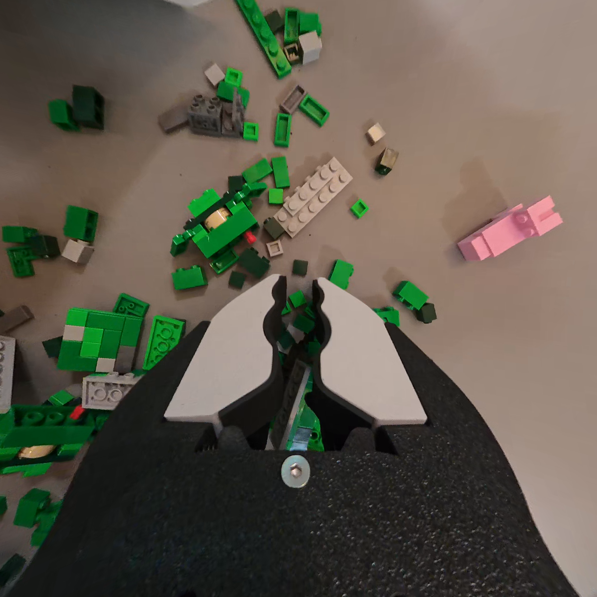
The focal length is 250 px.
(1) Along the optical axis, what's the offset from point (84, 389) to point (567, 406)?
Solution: Roughly 38 millimeters
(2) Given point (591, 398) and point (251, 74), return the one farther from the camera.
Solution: Point (591, 398)
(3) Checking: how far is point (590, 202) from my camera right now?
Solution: Roughly 154 millimeters
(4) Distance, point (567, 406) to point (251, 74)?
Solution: Roughly 283 millimeters
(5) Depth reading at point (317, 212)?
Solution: Roughly 143 millimeters
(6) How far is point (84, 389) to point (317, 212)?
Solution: Roughly 154 millimeters
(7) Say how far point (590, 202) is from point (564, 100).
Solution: Roughly 62 millimeters
